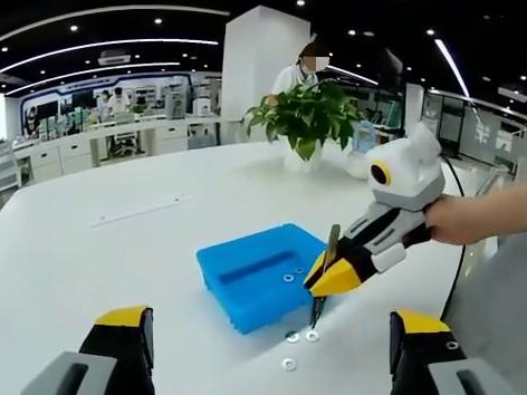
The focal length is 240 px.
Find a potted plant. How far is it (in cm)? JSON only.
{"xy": [317, 114], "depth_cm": 69.0}
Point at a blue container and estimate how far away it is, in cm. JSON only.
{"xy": [245, 268], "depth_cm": 34.0}
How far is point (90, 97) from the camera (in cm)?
362.2
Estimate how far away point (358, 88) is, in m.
4.653
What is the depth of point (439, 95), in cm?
404.2
